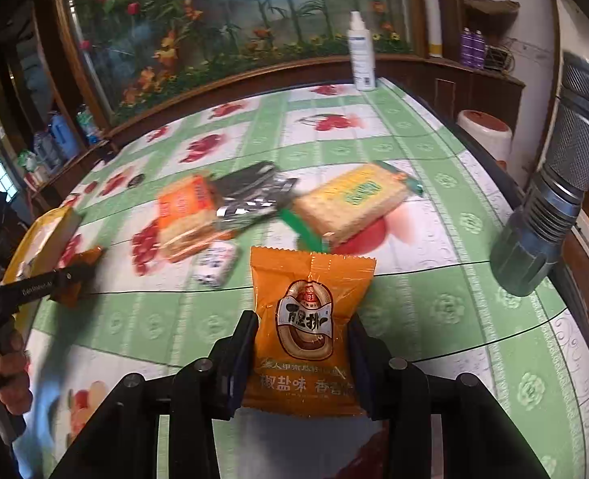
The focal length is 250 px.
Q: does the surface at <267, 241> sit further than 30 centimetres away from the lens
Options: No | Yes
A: No
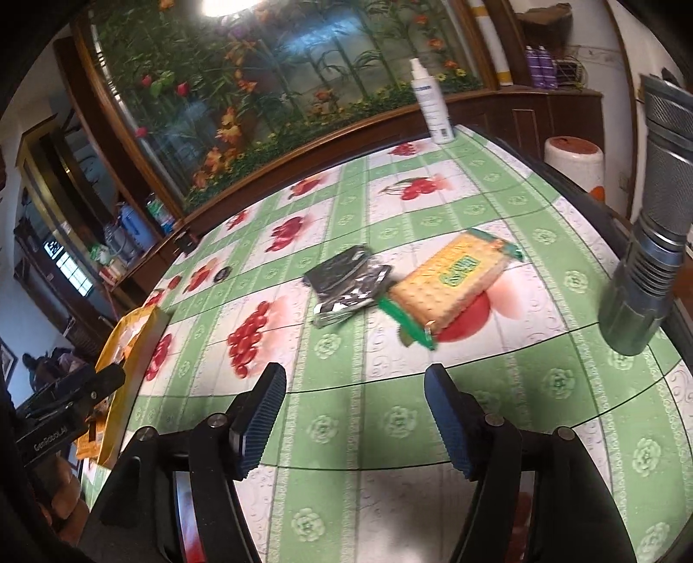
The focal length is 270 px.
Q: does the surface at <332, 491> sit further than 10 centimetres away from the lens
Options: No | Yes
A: Yes
